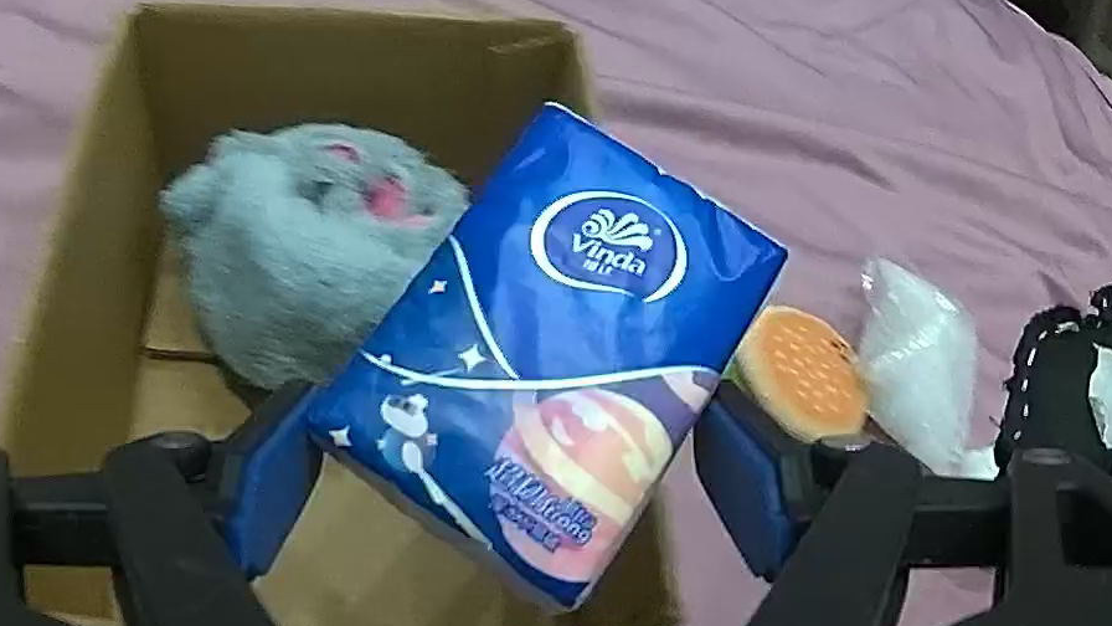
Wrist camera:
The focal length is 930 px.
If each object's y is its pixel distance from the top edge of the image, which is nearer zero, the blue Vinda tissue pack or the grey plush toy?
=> the grey plush toy
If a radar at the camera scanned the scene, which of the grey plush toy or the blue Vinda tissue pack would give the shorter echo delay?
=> the blue Vinda tissue pack
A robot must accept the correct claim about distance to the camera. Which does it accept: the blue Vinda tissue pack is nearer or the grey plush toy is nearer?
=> the blue Vinda tissue pack is nearer
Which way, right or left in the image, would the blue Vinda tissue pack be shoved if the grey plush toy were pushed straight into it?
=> right
